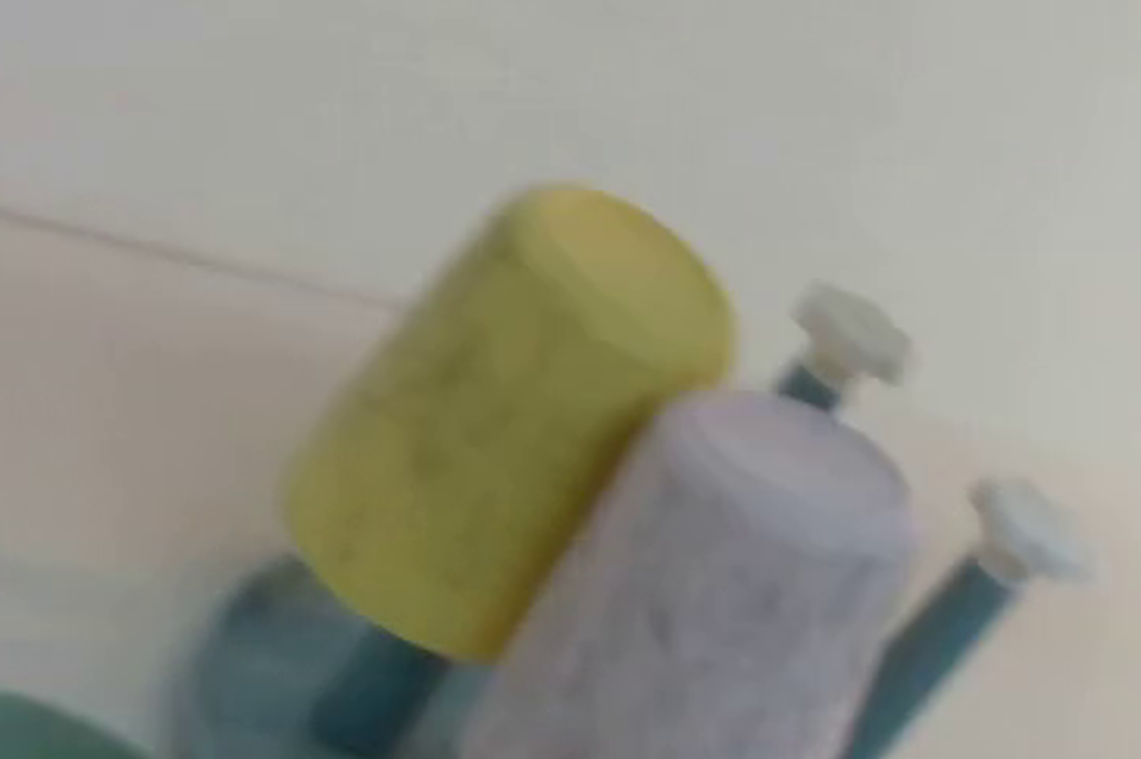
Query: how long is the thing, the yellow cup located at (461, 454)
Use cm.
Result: About 10.8 cm.
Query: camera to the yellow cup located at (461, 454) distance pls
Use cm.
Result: Looks like 39.2 cm.
